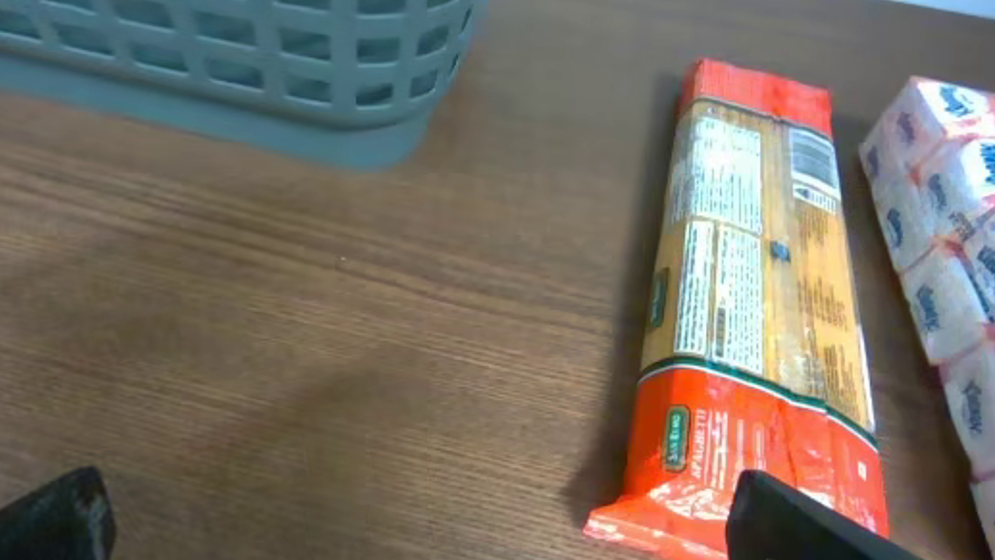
left/right shift for the orange spaghetti packet near x=755, y=397 - right by 4.5 inches
gripper advance to level with the orange spaghetti packet near x=755, y=397 - 4.2 inches
